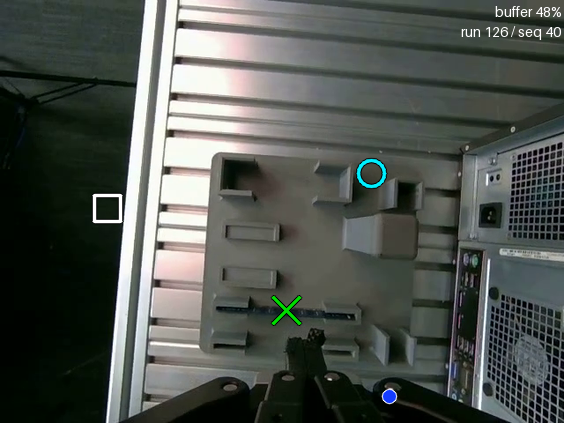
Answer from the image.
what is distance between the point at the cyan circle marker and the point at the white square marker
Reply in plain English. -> It's about 105.6 centimeters.
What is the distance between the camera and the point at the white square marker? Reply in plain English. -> Its depth is about 117.3 centimeters.
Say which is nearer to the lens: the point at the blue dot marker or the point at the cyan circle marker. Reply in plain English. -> The closer one is the point at the blue dot marker.
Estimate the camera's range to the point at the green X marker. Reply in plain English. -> 35.3 centimeters from the camera.
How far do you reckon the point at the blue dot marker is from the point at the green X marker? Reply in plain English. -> 25.6 centimeters or so.
